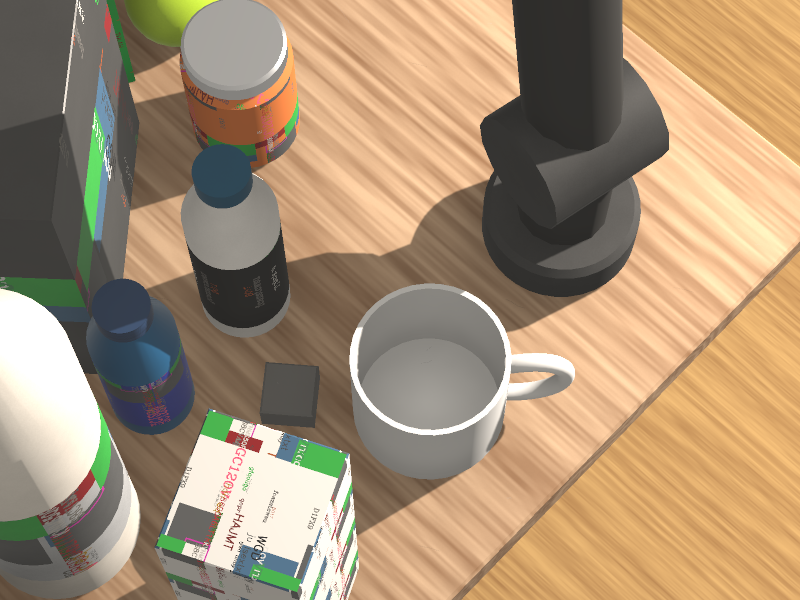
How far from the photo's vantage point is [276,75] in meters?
1.096

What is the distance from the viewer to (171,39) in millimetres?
1177

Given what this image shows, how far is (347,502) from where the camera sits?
3.098 ft

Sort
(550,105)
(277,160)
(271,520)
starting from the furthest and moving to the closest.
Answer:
(277,160)
(550,105)
(271,520)

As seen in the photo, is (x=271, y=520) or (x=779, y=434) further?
(x=779, y=434)

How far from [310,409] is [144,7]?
26.3 centimetres

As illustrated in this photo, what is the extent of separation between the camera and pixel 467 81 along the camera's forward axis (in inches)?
47.24

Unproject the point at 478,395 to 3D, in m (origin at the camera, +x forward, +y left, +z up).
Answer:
(1.119, -0.045, -0.054)

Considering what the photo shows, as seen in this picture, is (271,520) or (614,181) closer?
(271,520)

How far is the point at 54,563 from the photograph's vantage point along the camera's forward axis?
1.014 meters

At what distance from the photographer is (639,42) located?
1.210 metres

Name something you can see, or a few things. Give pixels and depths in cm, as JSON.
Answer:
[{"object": "jar", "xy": [240, 79], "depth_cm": 108.8}, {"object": "box", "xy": [260, 517], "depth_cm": 88.3}]

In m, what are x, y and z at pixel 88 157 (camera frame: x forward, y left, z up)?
(1.023, 0.162, 0.074)

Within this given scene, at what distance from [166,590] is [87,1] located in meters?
0.322

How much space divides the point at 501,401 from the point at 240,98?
8.81 inches

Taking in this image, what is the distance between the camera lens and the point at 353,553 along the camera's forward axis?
1036 mm

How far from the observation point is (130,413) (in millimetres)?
1083

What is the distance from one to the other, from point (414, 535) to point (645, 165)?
240mm
